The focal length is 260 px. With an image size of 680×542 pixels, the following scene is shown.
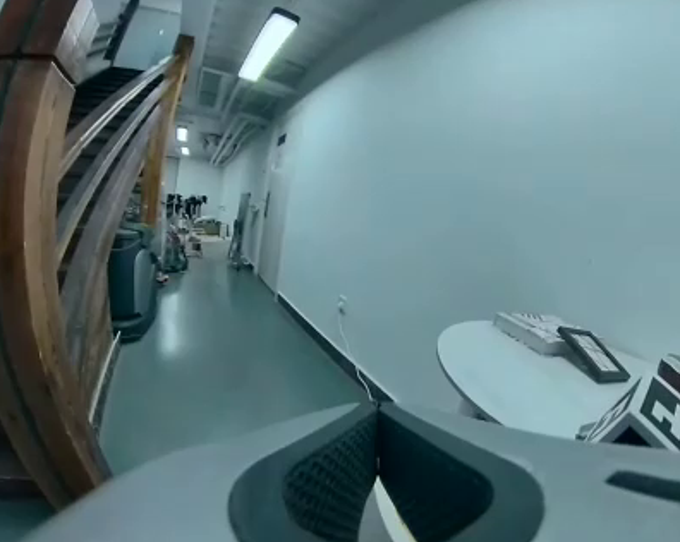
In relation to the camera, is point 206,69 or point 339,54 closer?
point 339,54

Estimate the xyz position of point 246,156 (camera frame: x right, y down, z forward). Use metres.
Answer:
(-1.573, -1.886, 4.074)

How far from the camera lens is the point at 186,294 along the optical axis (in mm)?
2426

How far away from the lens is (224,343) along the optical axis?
1.705 m

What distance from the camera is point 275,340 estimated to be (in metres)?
1.880

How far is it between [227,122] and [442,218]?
410.5 centimetres

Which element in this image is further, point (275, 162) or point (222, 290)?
point (275, 162)

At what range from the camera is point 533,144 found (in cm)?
69.2

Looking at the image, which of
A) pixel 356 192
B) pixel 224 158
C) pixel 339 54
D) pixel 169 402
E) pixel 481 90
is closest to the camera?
pixel 481 90

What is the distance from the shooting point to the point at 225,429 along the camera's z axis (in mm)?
1002

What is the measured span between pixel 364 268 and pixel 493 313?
30.72 inches

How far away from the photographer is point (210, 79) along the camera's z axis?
263.0 cm

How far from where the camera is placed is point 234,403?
1.176m

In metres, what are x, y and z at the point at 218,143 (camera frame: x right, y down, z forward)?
(-2.050, -2.126, 3.983)

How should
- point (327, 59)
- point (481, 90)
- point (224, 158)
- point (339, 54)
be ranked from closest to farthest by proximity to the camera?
point (481, 90), point (339, 54), point (327, 59), point (224, 158)

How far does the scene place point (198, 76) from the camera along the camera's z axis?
8.222 feet

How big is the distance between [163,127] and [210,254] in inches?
99.28

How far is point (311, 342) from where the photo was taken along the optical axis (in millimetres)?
1946

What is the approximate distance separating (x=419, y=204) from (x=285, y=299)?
5.659 feet

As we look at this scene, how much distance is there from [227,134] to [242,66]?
203.4 centimetres

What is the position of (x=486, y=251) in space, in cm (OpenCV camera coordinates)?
(52.7, -7.5, 84.6)

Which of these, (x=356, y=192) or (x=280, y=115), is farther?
(x=280, y=115)

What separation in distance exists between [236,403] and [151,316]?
1054 millimetres
